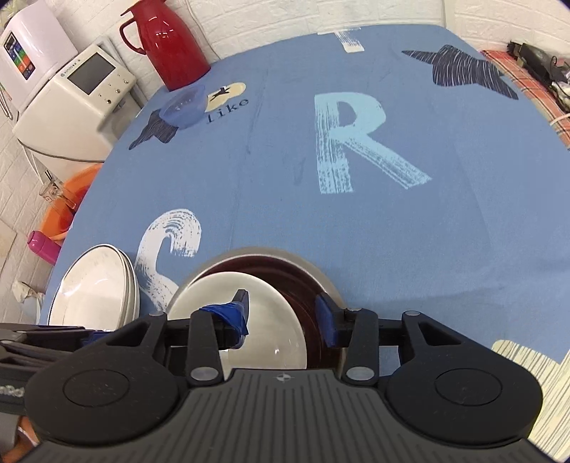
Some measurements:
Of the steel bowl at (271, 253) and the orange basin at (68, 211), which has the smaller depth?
the steel bowl
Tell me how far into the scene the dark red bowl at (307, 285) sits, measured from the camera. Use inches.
6.3 in
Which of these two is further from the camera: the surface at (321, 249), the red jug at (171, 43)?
the red jug at (171, 43)
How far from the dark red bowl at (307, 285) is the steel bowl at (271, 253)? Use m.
0.034 m
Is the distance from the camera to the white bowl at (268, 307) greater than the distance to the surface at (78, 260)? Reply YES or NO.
NO
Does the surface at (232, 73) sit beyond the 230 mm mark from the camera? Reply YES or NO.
YES
